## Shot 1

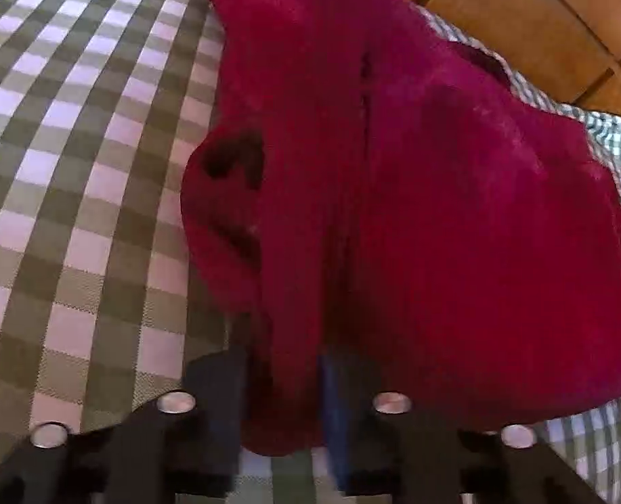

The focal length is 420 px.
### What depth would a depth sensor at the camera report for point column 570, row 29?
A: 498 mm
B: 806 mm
A

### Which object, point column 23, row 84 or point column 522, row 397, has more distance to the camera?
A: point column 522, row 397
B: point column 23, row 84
A

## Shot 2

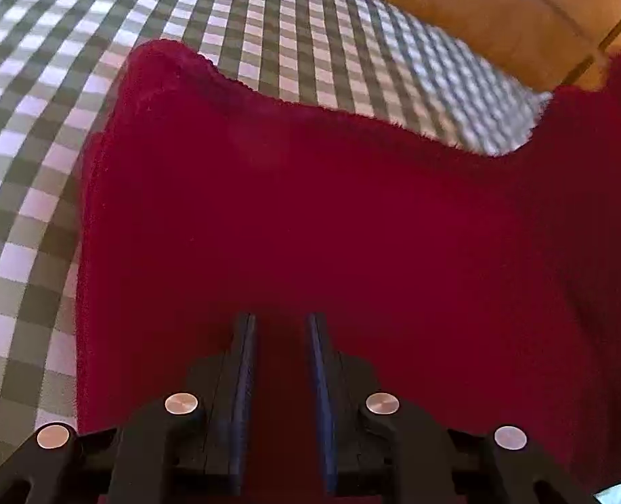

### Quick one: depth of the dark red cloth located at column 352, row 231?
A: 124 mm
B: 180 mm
B

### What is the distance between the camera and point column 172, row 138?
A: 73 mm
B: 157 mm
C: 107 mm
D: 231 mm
B

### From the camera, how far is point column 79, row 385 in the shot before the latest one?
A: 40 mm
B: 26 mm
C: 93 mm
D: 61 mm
C

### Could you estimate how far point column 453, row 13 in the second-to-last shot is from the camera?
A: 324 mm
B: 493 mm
B

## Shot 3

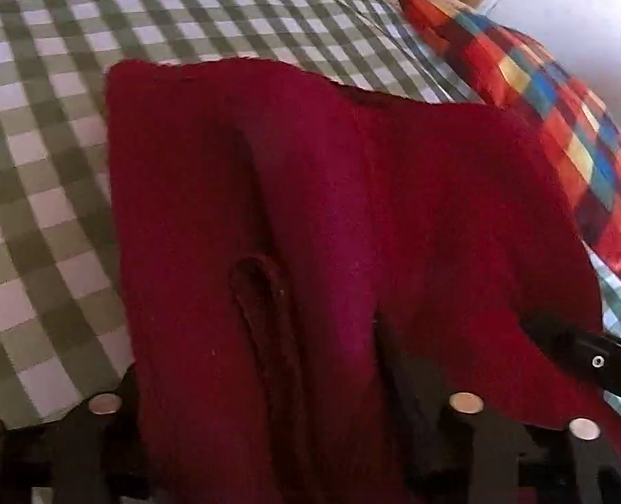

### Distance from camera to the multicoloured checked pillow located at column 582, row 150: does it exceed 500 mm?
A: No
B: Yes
A

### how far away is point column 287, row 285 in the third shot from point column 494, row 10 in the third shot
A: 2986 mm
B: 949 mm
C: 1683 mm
B

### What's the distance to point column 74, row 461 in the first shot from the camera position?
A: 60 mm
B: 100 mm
A

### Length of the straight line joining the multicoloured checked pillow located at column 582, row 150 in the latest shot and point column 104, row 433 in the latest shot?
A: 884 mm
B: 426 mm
B

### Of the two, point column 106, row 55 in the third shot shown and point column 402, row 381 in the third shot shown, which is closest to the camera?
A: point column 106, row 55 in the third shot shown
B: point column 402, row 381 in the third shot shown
B

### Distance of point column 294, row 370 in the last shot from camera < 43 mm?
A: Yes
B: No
B

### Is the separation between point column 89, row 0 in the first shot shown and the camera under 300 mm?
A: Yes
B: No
A

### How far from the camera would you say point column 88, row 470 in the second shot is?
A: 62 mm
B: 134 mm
A

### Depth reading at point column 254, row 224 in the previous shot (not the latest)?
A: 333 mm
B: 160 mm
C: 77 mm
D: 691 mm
B

